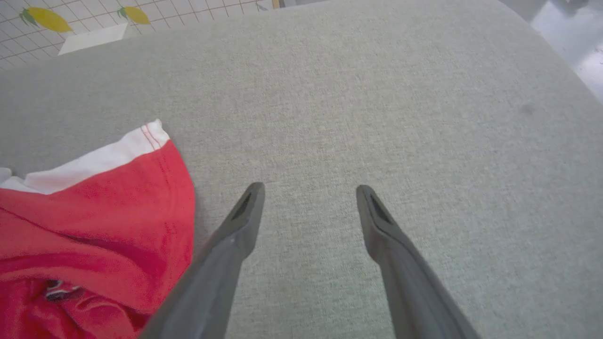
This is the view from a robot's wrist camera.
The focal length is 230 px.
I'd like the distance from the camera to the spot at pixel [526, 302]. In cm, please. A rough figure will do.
Roughly 14 cm.
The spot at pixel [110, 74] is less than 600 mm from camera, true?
Yes.
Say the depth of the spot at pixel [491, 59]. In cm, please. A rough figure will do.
Roughly 23 cm.
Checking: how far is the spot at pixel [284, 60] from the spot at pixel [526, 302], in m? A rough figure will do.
Roughly 0.27 m.
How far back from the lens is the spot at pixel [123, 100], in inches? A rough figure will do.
Roughly 9 in.
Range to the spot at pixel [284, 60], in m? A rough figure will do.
Roughly 0.24 m.
